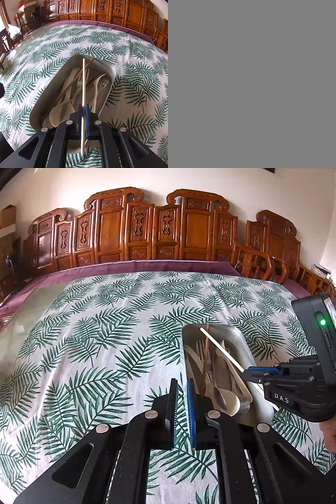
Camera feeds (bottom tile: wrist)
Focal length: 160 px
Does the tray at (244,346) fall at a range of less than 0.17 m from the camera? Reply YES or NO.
NO
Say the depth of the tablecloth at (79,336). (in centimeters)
Roughly 34.9 cm.
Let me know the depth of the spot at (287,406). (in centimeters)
Estimated at 10.0 cm.
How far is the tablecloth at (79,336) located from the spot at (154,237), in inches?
42.3 in or so.
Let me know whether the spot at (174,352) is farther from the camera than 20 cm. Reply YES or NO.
YES
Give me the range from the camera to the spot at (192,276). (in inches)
Looks like 24.7 in.
